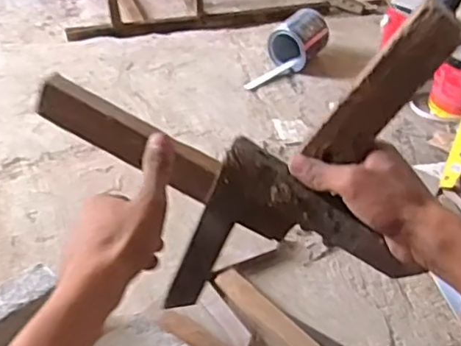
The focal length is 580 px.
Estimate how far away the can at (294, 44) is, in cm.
146.1
